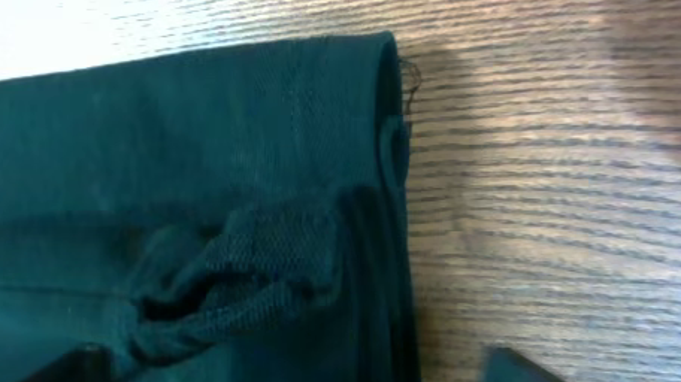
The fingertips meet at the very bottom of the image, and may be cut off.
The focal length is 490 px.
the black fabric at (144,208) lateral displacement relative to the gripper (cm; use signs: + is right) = -4.3
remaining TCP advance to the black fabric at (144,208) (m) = 0.050
